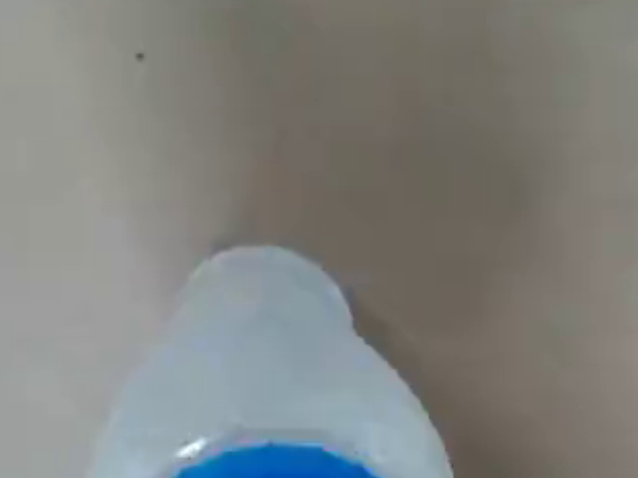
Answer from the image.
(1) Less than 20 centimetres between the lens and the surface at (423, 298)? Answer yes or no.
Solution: No.
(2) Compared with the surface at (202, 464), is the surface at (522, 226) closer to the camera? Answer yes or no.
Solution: No.
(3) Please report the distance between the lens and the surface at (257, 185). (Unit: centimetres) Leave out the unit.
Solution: 39.4
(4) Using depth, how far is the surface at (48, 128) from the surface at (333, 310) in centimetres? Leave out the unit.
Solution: 16.6
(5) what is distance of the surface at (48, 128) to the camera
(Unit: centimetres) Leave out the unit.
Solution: 39.2
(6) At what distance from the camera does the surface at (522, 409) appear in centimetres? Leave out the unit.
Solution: 40.4
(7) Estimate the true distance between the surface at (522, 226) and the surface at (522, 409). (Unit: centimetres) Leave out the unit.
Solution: 9.4
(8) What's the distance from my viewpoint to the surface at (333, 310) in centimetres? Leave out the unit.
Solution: 34.9
